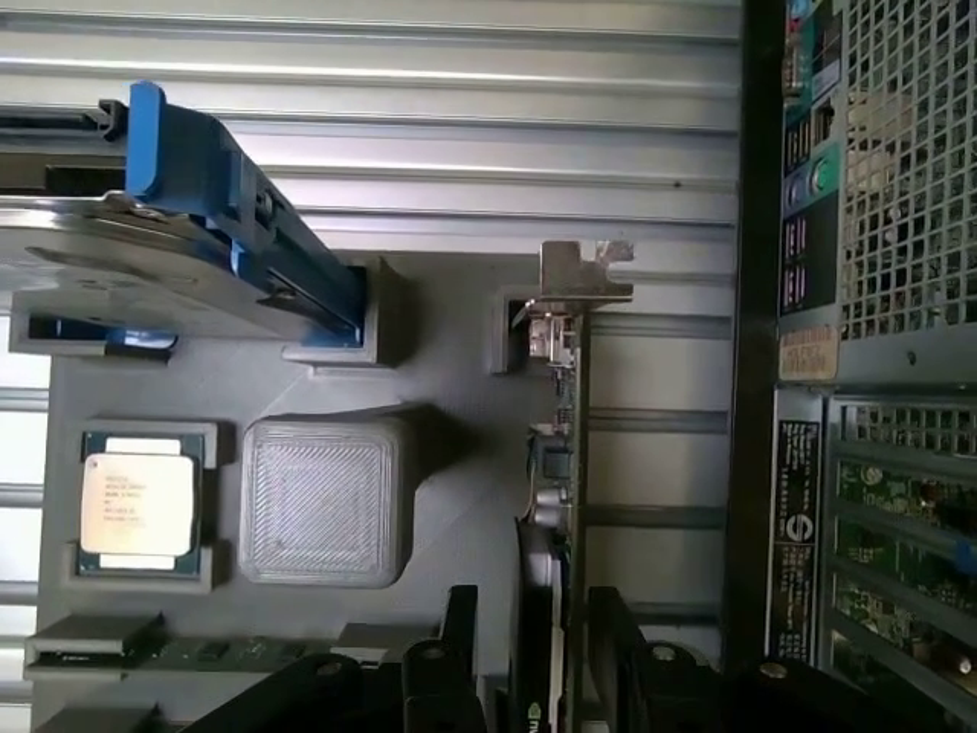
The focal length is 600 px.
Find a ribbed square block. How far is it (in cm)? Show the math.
Location: (324, 495)
Opposite edges: (242, 495), (412, 504)
Apparent size = sqrt((412 - 242)^2 + (504 - 495)^2) = 170 px
True size: about 2.9 cm
Depth = focal length * true size / apparent size = 600 * 2.9 / 170 = 10.2 cm
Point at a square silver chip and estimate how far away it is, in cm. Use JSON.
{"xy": [141, 501], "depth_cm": 22.5}
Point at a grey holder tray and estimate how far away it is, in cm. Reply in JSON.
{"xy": [458, 396], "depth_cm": 24.3}
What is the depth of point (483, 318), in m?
0.245
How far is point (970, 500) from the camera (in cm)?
22.4
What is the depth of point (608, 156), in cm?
25.3
